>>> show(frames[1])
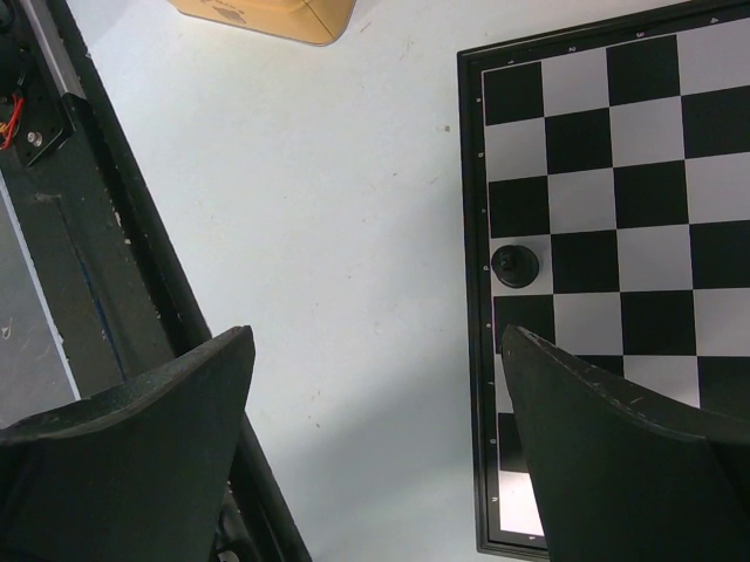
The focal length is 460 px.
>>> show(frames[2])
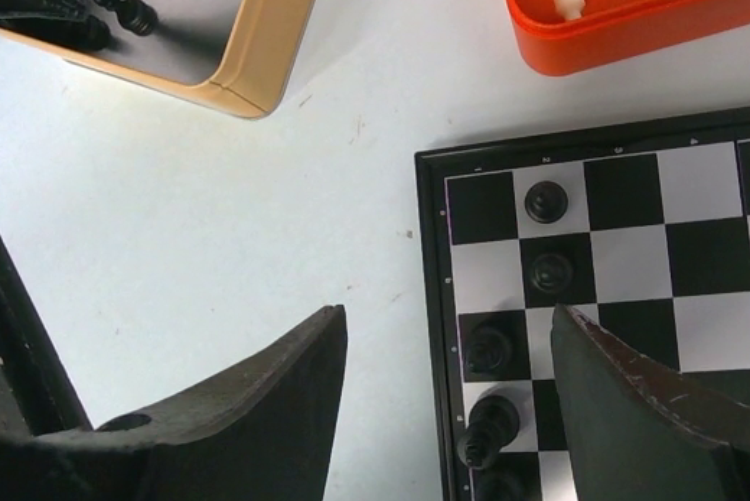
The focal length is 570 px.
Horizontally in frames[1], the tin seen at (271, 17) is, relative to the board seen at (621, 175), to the left.
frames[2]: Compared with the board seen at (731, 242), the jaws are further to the left in the image.
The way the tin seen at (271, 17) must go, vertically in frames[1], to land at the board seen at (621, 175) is down.
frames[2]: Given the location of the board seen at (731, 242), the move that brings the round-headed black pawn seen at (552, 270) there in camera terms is 0.08 m to the right, 0.01 m up and 0.01 m back.
